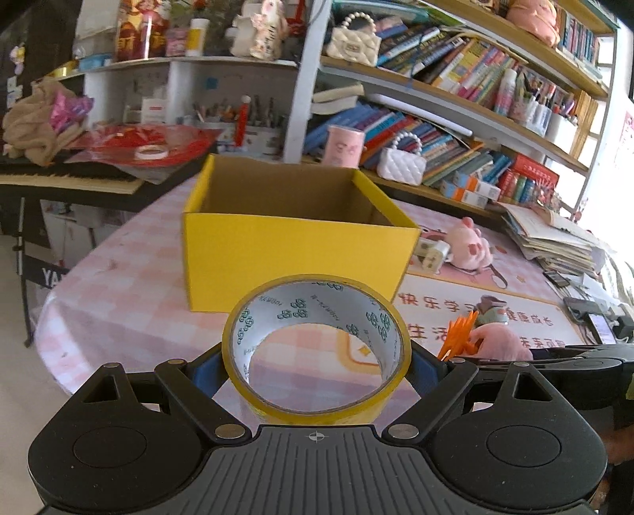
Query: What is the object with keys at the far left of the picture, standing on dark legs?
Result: A piano-style keyboard
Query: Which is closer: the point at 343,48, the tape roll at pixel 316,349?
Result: The tape roll at pixel 316,349 sits closer.
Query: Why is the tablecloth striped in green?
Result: The tablecloth isn't striped in green; it has a pink and white checked pattern.
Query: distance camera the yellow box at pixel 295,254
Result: It's about 0.285 meters away.
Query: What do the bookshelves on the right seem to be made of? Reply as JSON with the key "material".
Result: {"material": "wood"}
